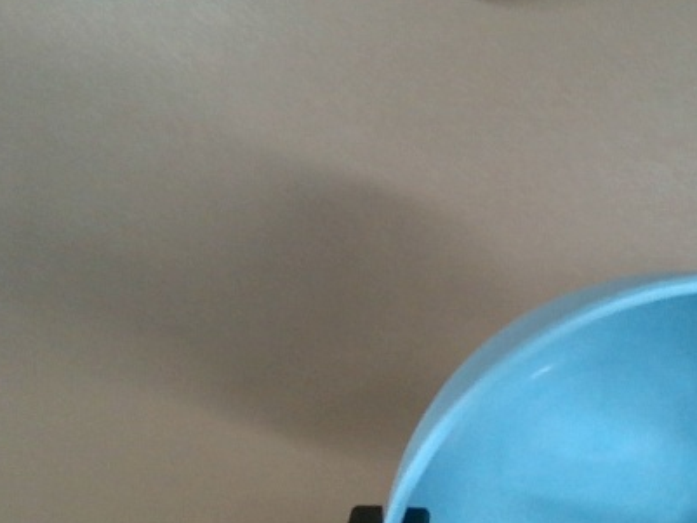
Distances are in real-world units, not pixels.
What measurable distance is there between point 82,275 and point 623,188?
10.82 inches

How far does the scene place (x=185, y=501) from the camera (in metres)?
0.376

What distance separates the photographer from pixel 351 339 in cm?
34.9

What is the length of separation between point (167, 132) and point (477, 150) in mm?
150

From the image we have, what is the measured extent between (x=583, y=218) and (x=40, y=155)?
26.8 centimetres

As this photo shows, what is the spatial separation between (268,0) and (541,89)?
5.25 inches

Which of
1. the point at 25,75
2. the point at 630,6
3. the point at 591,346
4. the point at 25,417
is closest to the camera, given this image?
the point at 591,346

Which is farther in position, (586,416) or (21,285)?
(21,285)

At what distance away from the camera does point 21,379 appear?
37.6 centimetres

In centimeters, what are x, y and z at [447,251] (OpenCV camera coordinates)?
(5.0, -0.5, 33.5)

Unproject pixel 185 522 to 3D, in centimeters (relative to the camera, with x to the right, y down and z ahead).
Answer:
(-9.1, 14.6, 37.8)

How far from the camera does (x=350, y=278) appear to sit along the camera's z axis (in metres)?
0.344

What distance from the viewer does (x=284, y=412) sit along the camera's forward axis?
1.181 feet

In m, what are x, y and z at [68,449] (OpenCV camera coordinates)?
(-0.151, 0.103, 0.379)

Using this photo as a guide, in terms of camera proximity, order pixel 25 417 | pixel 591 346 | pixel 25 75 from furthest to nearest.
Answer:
1. pixel 25 417
2. pixel 25 75
3. pixel 591 346

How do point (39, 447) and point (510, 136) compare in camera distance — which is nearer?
point (510, 136)

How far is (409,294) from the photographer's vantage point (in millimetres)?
341

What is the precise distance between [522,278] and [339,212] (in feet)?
0.317

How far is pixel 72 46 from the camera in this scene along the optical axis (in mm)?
344

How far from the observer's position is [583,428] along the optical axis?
17.8 cm

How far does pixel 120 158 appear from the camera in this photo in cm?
34.9

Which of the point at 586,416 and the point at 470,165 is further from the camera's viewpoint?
the point at 470,165

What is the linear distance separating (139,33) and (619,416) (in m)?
0.279
